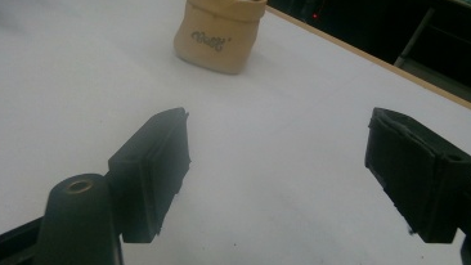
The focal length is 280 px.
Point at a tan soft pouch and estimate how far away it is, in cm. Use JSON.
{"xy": [215, 37], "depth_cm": 26.8}
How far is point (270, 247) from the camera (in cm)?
15.3
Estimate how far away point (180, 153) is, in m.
0.091
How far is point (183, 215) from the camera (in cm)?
15.5
